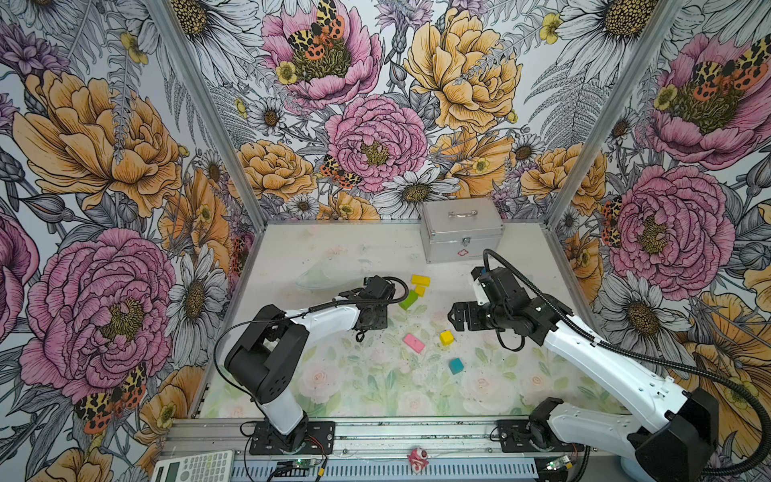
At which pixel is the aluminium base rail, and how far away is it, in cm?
(458, 436), 77.1 cm
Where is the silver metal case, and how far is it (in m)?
(460, 229), 1.017 m
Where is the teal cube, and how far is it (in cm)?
(456, 365), 86.3 cm
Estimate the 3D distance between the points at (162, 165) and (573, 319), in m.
0.959
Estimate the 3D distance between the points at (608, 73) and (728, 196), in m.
0.462
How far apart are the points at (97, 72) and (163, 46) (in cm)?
23.3
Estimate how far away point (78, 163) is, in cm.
54.5
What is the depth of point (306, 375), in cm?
85.9
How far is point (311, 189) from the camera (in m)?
1.163
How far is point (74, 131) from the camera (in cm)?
54.0
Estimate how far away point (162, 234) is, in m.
0.742
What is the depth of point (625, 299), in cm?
89.1
